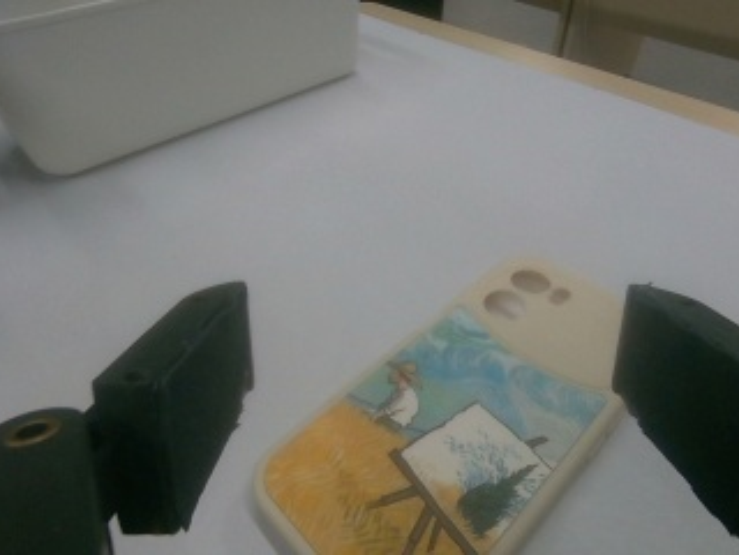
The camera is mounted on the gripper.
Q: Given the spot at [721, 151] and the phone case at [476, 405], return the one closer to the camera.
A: The phone case at [476, 405].
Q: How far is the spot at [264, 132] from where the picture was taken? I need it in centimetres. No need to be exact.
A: 37 centimetres.
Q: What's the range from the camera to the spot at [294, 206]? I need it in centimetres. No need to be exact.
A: 30 centimetres.
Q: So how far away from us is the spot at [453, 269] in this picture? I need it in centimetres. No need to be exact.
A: 26 centimetres.
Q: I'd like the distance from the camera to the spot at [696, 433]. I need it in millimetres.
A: 77 millimetres.
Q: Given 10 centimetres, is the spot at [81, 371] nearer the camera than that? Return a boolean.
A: False
